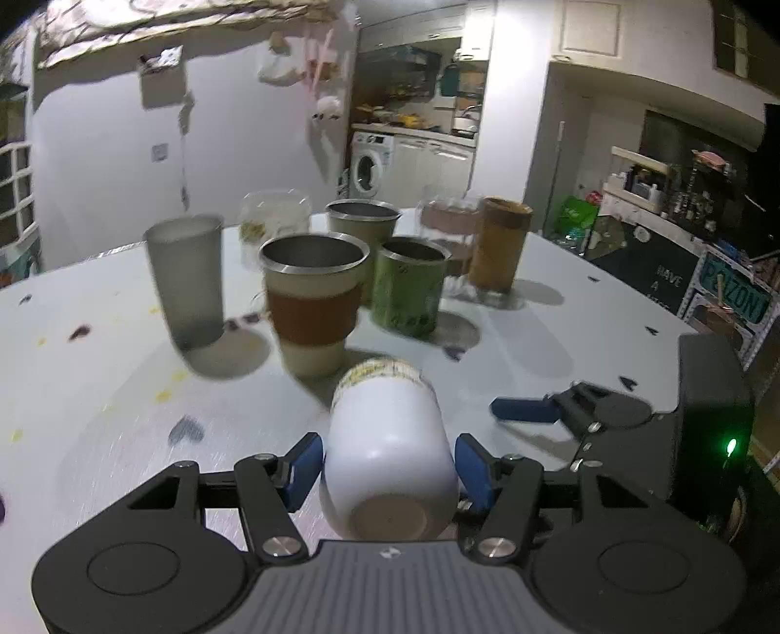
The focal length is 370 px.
- Before I do anything, I need to know how wide the metal cup near (410,265) is. (Unit: cm)
- 6.7 cm
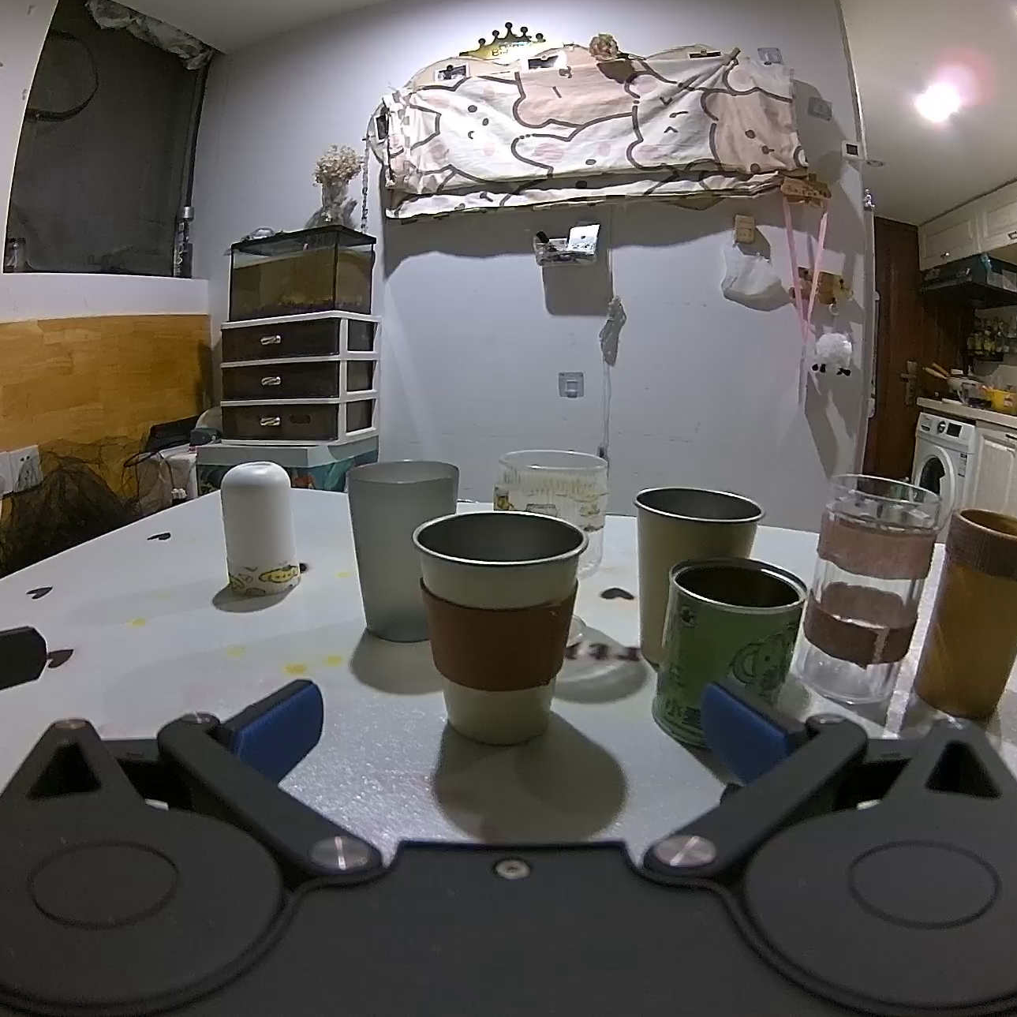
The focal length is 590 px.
- Before I do anything, I need to know how wide the white cup near (529,573) is. (Unit: cm)
- 6.5 cm
